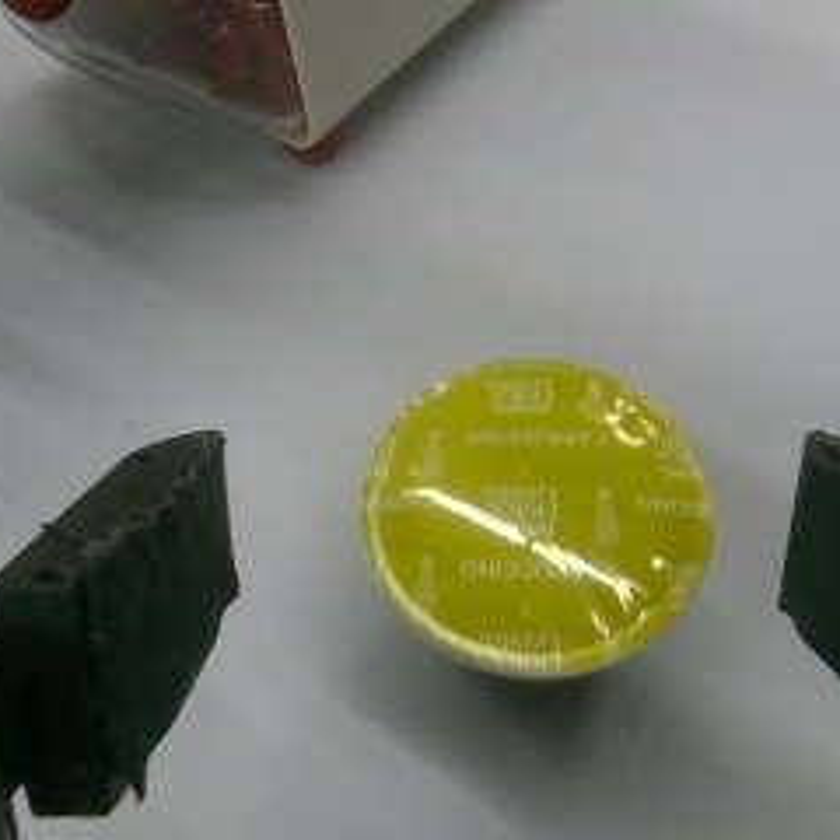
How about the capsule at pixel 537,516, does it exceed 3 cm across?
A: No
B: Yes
B

